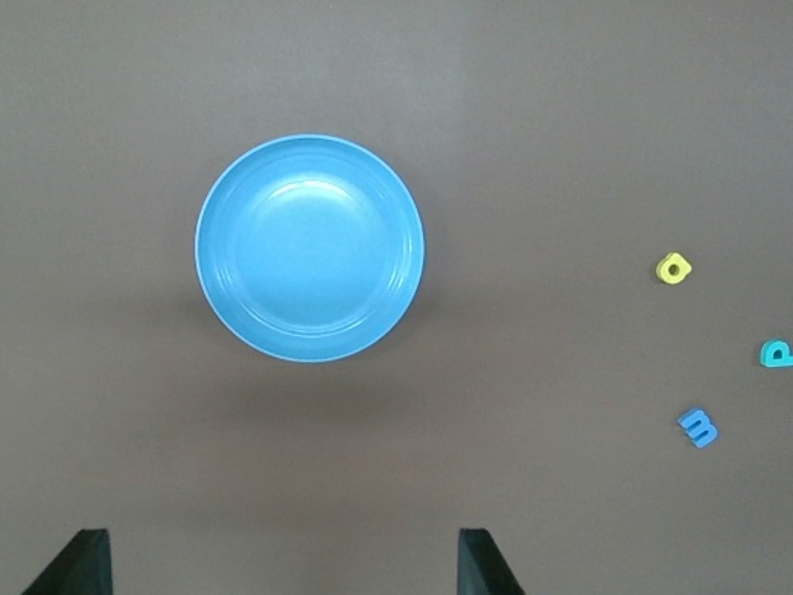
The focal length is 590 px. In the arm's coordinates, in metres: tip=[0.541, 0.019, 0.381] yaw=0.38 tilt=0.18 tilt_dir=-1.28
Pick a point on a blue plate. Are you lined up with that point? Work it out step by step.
Blue plate: pixel (309, 247)
Where the gripper would land: (317, 277)
Offset right in the picture ≈ -0.006 m
Offset up in the picture ≈ 0.027 m
Picture right, in the arm's axes = (cos(yaw), sin(yaw)) = (cos(0.38), sin(0.38)) = (0.929, 0.371)
Picture up, in the arm's axes = (-sin(yaw), cos(yaw)) = (-0.371, 0.929)
Move = offset right × picture right + offset up × picture up = -0.006 × (0.929, 0.371) + 0.027 × (-0.371, 0.929) = (-0.016, 0.023) m
Goal = tip + move = (0.541, 0.019) + (-0.016, 0.023) = (0.525, 0.042) m
Length of the move = √((-0.016)² + 0.023²) = 0.028 m
Lined up (within 0.02 m)? 0.028 ≥ 0.02, so no
